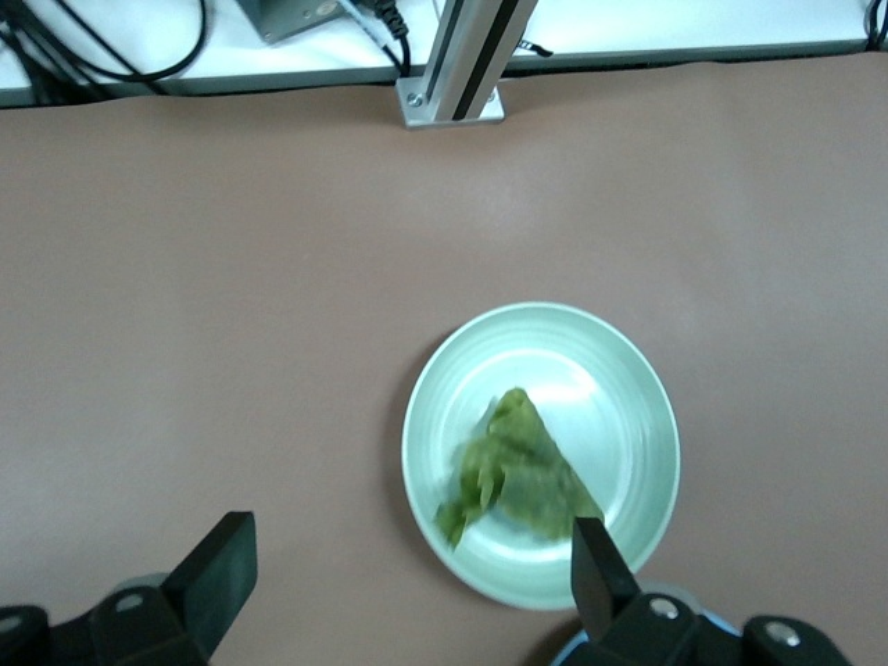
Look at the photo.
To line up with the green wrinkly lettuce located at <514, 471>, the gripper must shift right.
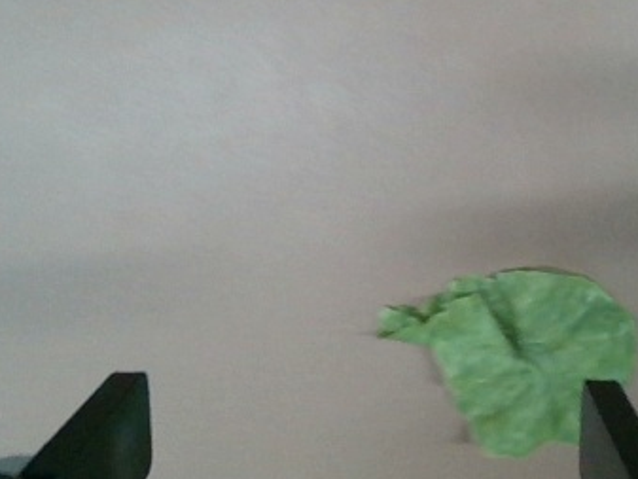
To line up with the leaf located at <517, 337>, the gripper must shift right.
